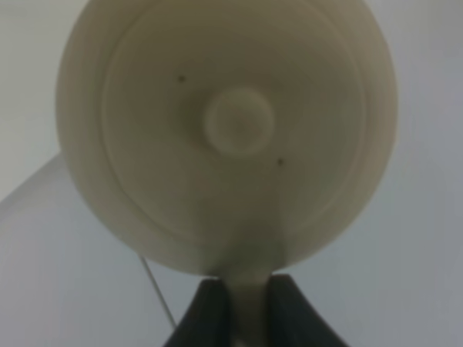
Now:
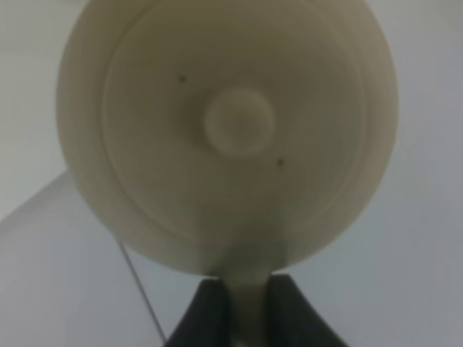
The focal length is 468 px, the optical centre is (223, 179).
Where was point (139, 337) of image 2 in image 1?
[144, 309]
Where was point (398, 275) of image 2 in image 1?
[402, 242]
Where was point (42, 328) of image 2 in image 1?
[49, 302]
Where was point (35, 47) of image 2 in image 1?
[32, 10]
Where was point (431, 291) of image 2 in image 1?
[435, 258]
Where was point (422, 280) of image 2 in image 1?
[426, 246]
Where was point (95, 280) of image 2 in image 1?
[100, 254]
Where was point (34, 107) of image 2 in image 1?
[33, 76]
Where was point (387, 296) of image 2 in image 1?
[390, 264]
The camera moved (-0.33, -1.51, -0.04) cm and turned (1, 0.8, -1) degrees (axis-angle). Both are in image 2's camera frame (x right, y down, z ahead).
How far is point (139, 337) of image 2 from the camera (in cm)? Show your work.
In image 1: (144, 309)
Lens distortion: small
Without the rotation = (144, 309) rotated by (-1, -0.8, 1) degrees = (135, 317)
Disparity in y = 317 - 337 = -20 px
Pixels from centre = 317 - 179 = 138 px
Depth = (focal length × move down - pixels from centre × move ahead) / disparity = (468 × (-1.51) - 138 × (-0.04)) / (-20) = (-706.68 - (-5.52)) / (-20) = -701.16 / (-20) = 35.1 cm
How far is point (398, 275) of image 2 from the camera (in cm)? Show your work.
In image 1: (402, 242)
Lens distortion: small
Without the rotation = (402, 242) rotated by (-1, -0.8, 1) degrees = (394, 253)
Disparity in y = 253 - 275 = -22 px
Pixels from centre = 253 - 179 = 74 px
Depth = (focal length × move down - pixels from centre × move ahead) / disparity = (468 × (-1.51) - 74 × (-0.04)) / (-22) = (-706.68 - (-2.96)) / (-22) = -703.72 / (-22) = 32.0 cm
